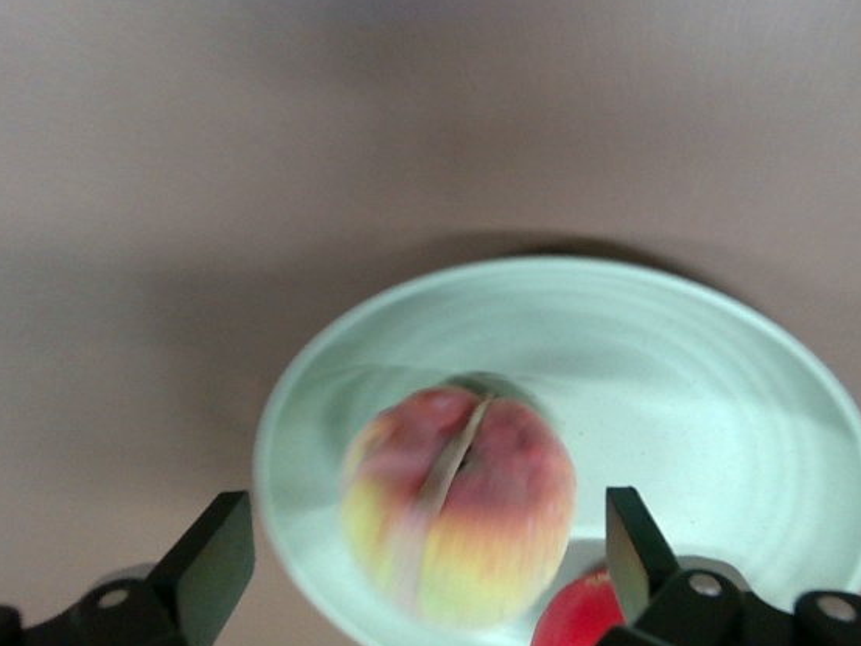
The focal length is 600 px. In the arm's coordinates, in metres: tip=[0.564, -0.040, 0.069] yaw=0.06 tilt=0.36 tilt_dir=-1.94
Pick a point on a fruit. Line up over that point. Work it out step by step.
Fruit: pixel (457, 479)
Going straight down, the gripper lands at: (450, 429)
Gap right in the image ≈ 0.005 m
Gap up in the image ≈ -0.007 m
Image right, in the arm's axes = (cos(yaw), sin(yaw)) = (cos(0.06), sin(0.06)) = (0.998, 0.060)
Image up, in the arm's axes = (-sin(yaw), cos(yaw)) = (-0.060, 0.998)
Move = gap right × image right + gap up × image up = 0.005 × (0.998, 0.060) + (-0.007) × (-0.060, 0.998) = (0.005, -0.007) m
New position = tip + move = (0.564, -0.040) + (0.005, -0.007) = (0.569, -0.047) m
Length of the move = √(0.005² + (-0.007)²) = 0.009 m
Lined up to begin with (within 0.02 m)? 0.009 < 0.02, so yes
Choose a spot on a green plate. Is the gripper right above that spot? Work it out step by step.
Green plate: pixel (675, 393)
Going straight down, the gripper lands at: (450, 429)
Gap right in the image ≈ 0.076 m
Gap up in the image ≈ -0.005 m (measured parallel to the ground, though from here the point appears above the landing spot)
Image right, in the arm's axes = (cos(yaw), sin(yaw)) = (cos(0.06), sin(0.06)) = (0.998, 0.060)
Image up, in the arm's axes = (-sin(yaw), cos(yaw)) = (-0.060, 0.998)
Move = gap right × image right + gap up × image up = 0.076 × (0.998, 0.060) + (-0.005) × (-0.060, 0.998) = (0.076, 0.000) m
New position = tip + move = (0.564, -0.040) + (0.076, 0.000) = (0.640, -0.040) m
Length of the move = √(0.076² + 0.000²) = 0.076 m
Lined up (within 0.02 m)? 0.076 ≥ 0.02, so no
